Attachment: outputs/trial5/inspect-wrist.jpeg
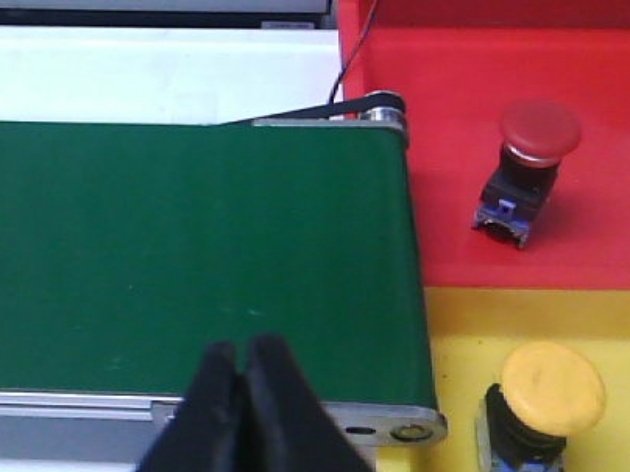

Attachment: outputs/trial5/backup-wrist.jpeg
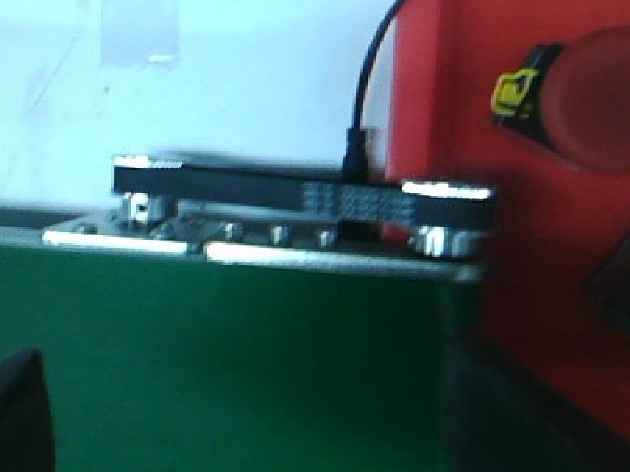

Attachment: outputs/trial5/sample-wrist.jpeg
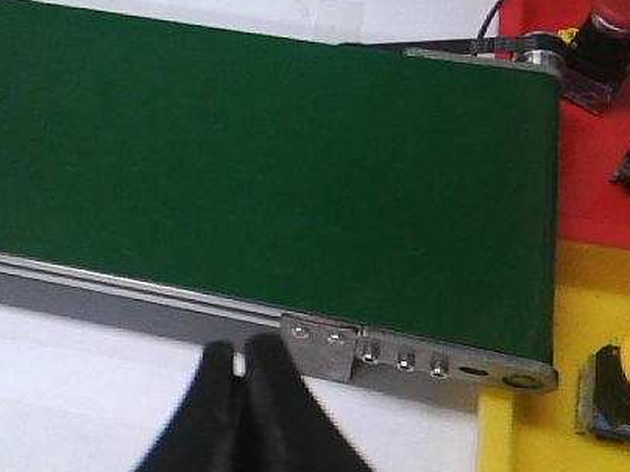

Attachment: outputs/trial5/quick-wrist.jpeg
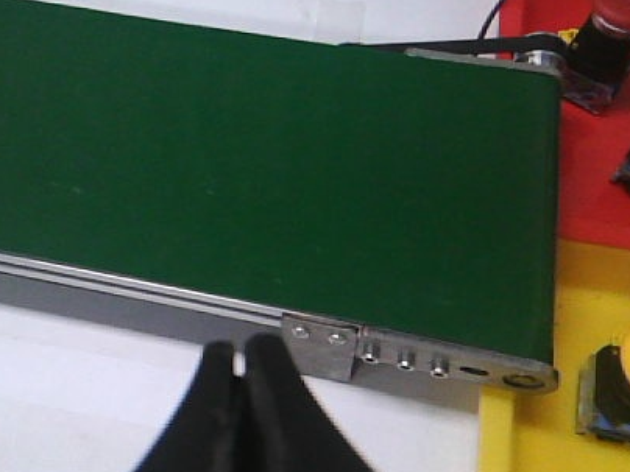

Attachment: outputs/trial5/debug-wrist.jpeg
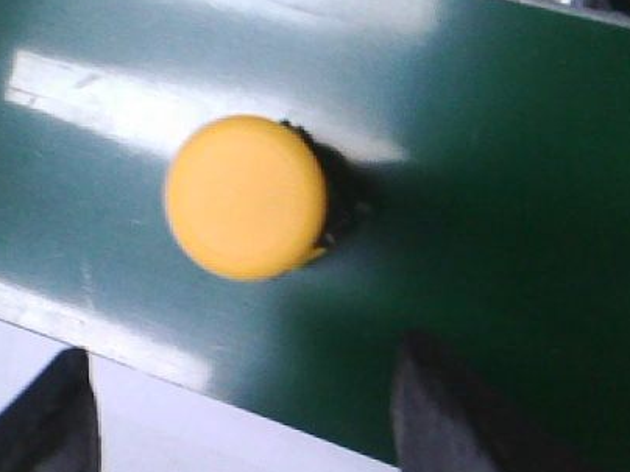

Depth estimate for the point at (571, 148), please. 240 mm.
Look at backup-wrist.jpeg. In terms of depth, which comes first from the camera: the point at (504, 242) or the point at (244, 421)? The point at (244, 421).
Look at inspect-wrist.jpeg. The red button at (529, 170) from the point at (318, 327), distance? 142 mm.
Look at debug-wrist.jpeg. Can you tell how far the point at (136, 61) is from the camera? 251 mm.
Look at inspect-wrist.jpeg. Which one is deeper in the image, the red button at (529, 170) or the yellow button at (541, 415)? The red button.
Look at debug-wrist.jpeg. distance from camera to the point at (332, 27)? 244 mm.
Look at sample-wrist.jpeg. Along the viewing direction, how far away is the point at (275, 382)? 97 mm.
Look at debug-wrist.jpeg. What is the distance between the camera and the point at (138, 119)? 253 mm.
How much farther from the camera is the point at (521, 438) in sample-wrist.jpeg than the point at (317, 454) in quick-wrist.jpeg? 292 mm.
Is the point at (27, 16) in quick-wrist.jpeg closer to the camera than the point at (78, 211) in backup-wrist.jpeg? Nope.
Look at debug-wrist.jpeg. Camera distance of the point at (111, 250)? 256 mm.
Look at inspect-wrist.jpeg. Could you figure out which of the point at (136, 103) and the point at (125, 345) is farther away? The point at (136, 103).
